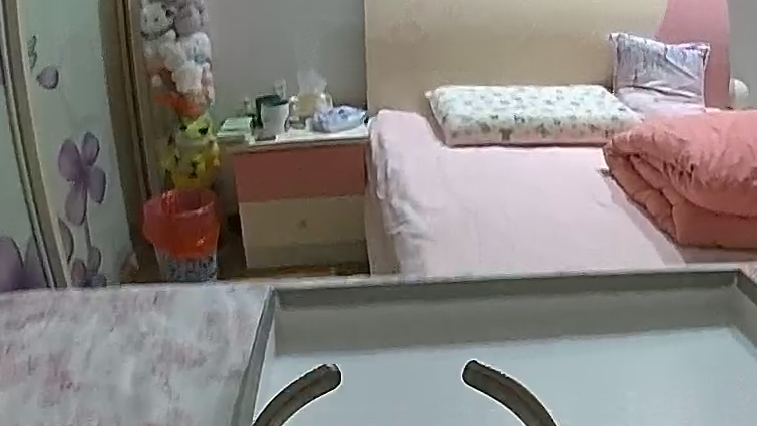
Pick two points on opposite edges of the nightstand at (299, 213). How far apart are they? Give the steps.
Physical size ≈ 46.6 cm
Edges: (295, 130), (303, 265)
Size in the image = sqrt((303 - 295)^2 + (265 - 130)^2) = 135 px
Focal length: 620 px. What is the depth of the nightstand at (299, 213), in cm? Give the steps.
Distance from the camera = focal length * physical size / size in the image = 620 * 46.6 / 135 = 214.0 cm
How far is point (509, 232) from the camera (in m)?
1.304
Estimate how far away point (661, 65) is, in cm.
206.5
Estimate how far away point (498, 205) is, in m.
1.428
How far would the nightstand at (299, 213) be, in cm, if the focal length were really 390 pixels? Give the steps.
Distance from the camera = focal length * physical size / size in the image = 390 * 46.6 / 135 = 134.6 cm
